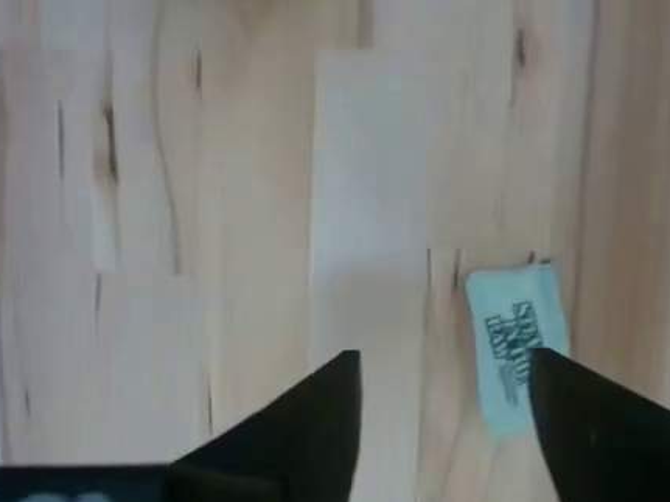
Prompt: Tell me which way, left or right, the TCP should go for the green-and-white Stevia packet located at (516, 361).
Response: Right.

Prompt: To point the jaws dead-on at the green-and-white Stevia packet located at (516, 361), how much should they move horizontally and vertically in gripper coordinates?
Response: Right 1.2 in; down 1.3 in.

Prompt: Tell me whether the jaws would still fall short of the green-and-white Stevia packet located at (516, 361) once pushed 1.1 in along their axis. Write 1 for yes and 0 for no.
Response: 1

